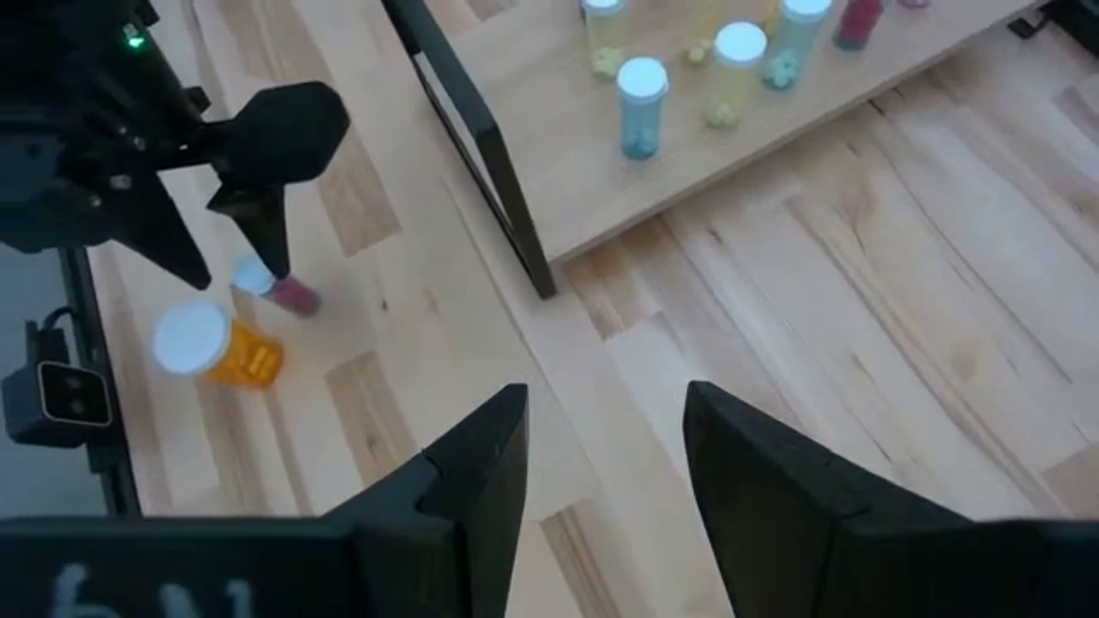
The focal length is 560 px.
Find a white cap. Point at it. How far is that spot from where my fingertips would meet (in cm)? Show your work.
Where the fingertips would meet: at (613, 403), depth ≈ 10.9 cm
White cap: at (193, 337), depth ≈ 32.3 cm
Forward = object depth − fingertip depth = 32.3 − 10.9 = 21.4 cm
Right of the fingertips ≈ -22.5 cm
Down from the fingertips ≈ -0.2 cm
Total distance = √(forward² + right² + down²) = √(21.4² + (-22.5)² + (-0.2)²) = 31.1 cm
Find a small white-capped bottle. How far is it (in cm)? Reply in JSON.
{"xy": [742, 36], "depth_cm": 30.0}
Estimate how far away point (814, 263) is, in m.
0.365
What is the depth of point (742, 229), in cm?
37.9
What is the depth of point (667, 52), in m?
0.380
